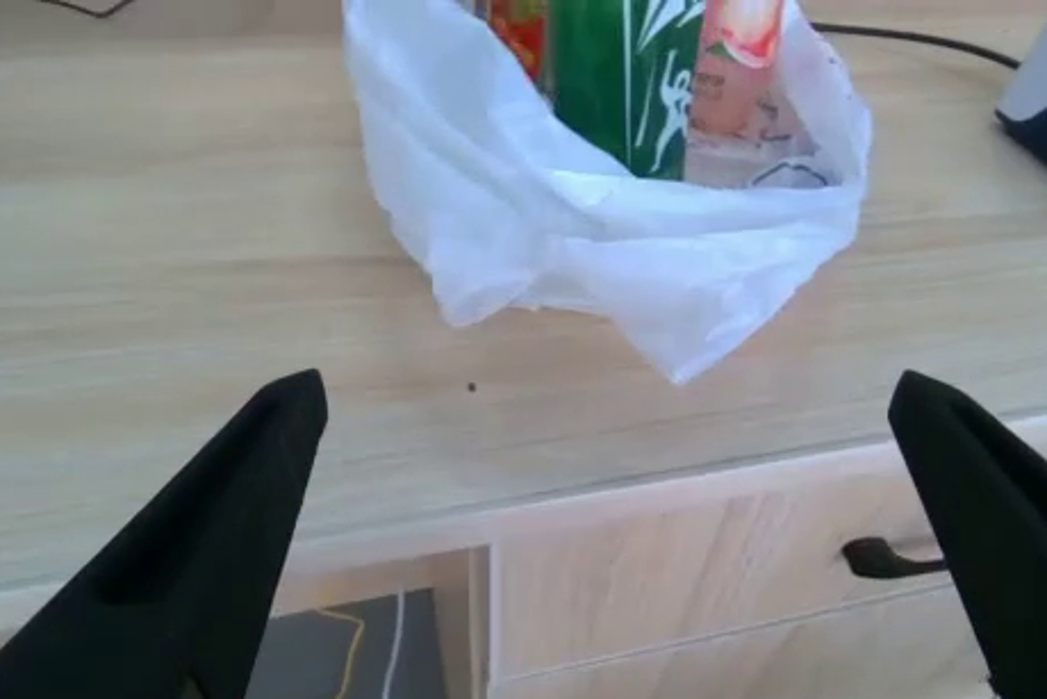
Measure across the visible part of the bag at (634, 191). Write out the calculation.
Real size: about 18.0 cm
Edge pixels: (375, 189), (864, 193)
Size in the image = sqrt((864 - 375)^2 + (193 - 189)^2) = 489 px
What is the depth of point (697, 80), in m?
0.386
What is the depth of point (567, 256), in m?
0.230
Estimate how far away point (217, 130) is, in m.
0.379
